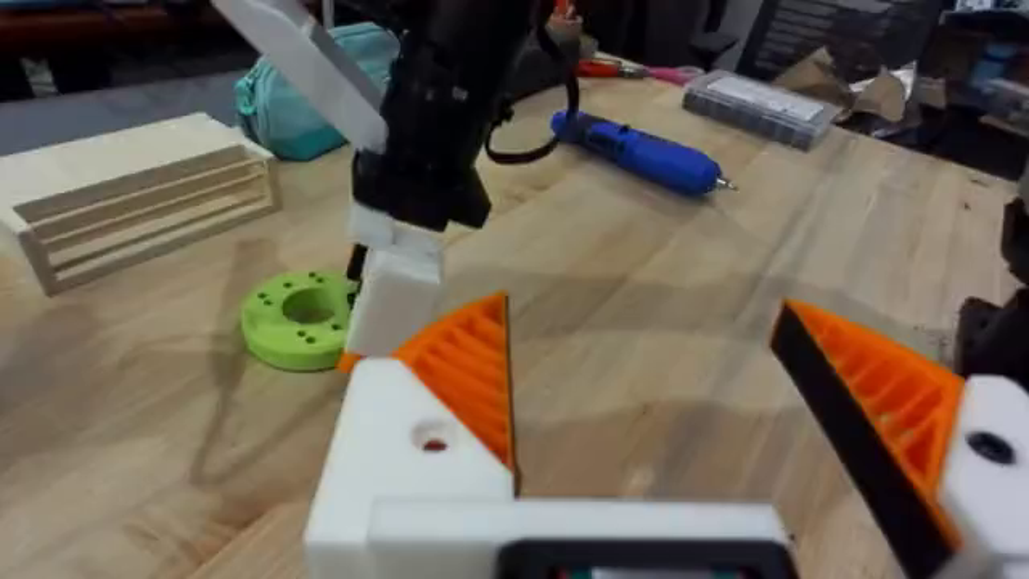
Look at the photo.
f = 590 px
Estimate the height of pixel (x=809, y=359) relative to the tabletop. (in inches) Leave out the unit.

7.5

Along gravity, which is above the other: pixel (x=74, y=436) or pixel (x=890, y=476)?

pixel (x=890, y=476)

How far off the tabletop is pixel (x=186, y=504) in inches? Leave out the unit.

0.0

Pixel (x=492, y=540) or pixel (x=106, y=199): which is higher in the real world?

pixel (x=492, y=540)

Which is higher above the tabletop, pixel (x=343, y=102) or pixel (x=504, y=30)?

pixel (x=504, y=30)

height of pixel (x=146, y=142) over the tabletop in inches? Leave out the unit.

2.0

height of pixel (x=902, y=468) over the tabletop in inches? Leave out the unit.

7.7

